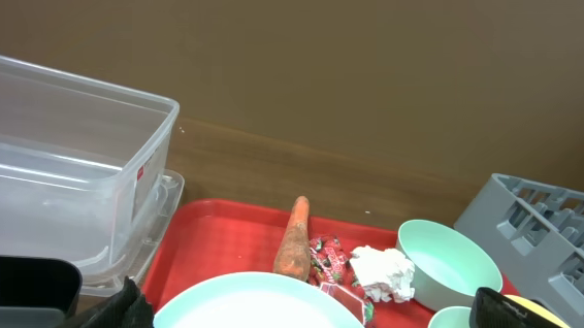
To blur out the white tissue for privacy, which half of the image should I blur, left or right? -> right
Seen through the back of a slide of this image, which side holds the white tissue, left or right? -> left
